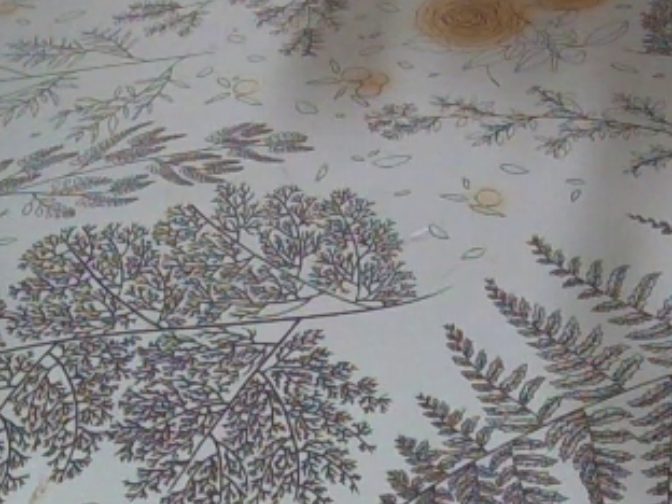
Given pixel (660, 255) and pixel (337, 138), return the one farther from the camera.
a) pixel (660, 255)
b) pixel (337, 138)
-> b
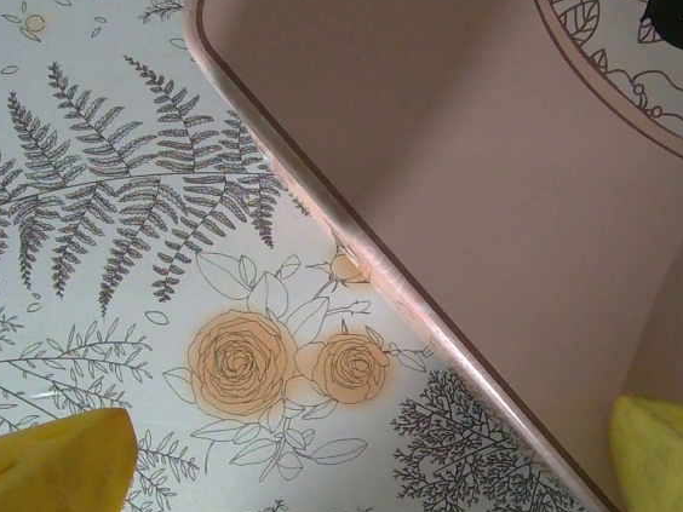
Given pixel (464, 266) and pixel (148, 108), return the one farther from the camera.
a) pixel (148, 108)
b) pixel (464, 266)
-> a
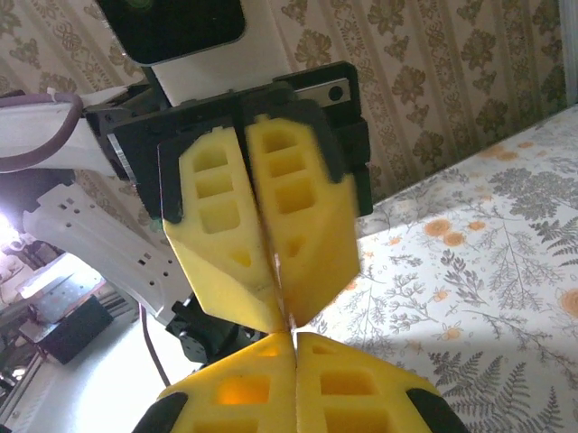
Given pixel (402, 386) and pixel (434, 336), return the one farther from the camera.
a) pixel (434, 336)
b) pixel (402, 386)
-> a
